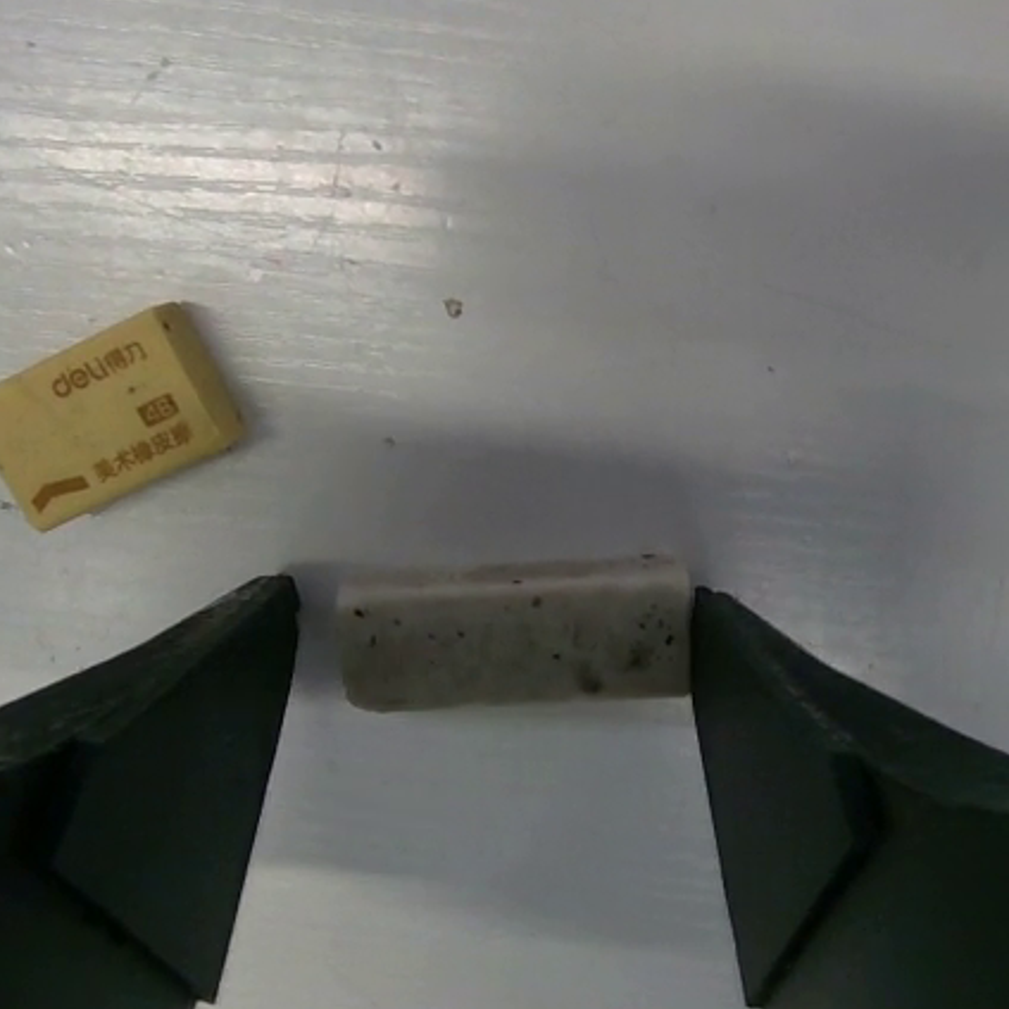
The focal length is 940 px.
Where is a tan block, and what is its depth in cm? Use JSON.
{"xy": [105, 415], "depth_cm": 13.0}
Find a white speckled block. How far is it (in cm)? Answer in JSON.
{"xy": [510, 631], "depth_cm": 14.5}
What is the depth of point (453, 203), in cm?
13.4
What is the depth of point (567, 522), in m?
0.15
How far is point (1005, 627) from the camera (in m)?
0.15
